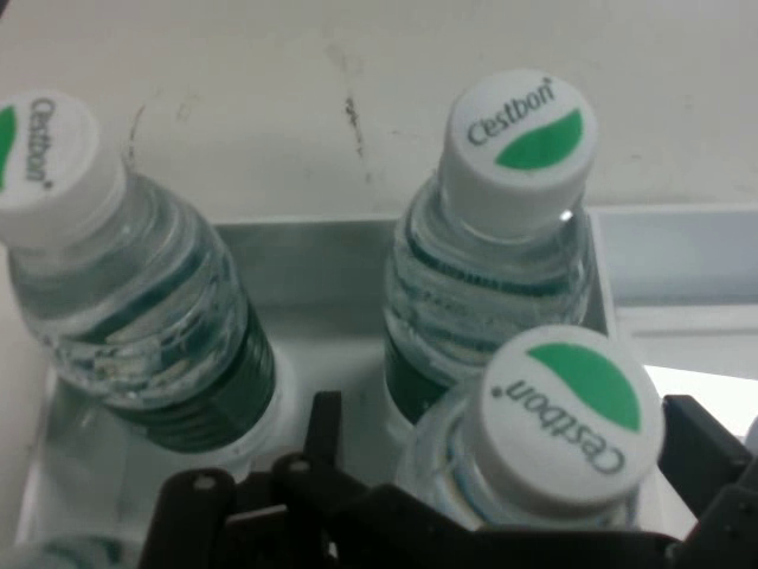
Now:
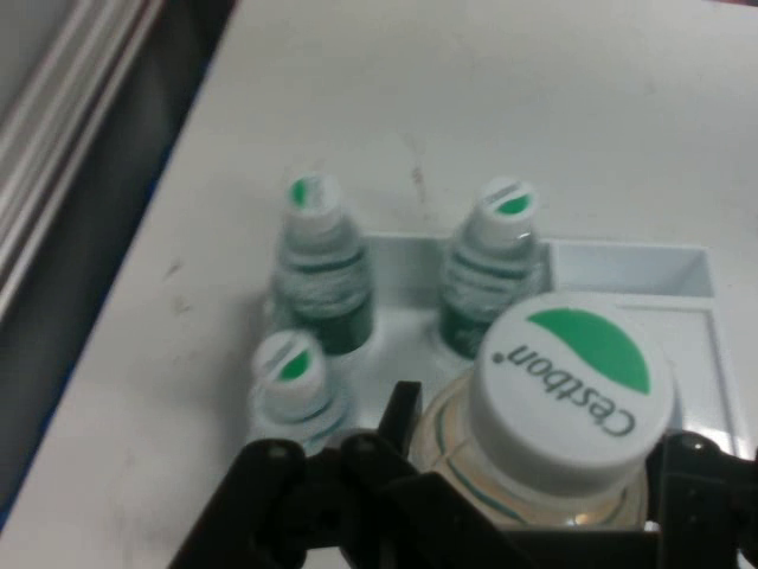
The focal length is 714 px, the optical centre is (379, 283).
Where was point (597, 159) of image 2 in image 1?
[632, 68]
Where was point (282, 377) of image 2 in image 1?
out of view
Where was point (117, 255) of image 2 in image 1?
out of view
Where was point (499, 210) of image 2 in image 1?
[503, 159]
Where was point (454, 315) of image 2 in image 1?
[415, 374]
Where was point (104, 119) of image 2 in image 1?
out of view
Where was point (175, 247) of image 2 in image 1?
out of view
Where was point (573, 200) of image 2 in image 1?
[601, 136]
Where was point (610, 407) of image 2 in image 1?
moved
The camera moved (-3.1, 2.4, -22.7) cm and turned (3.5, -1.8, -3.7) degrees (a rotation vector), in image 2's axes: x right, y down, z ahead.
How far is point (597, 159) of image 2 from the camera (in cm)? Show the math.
Match in image 1: (632, 68)
Lens distortion: small
Corrected for the turn = (632, 68) rotated by (-3.5, 1.8, 3.7) degrees = (665, 130)
Shift in x = 665 - 597 = 68 px
Pixels from centre = 665 - 379 = 286 px
Depth = (focal length * move right - pixels from centre * move ahead) / shift = (714 * (-3.1) - 286 * (-22.7)) / 68 = (-2213.4 - (-6492.2)) / 68 = 4278.8 / 68 = 62.9 cm
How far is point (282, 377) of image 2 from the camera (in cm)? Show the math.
Match in image 1: out of view, so can't triangulate
Estimated depth ≈ 33.1 cm
